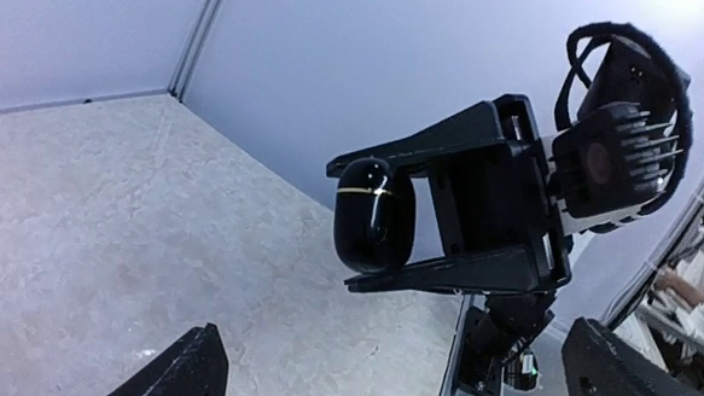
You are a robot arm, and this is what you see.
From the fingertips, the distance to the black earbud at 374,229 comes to 50 mm.
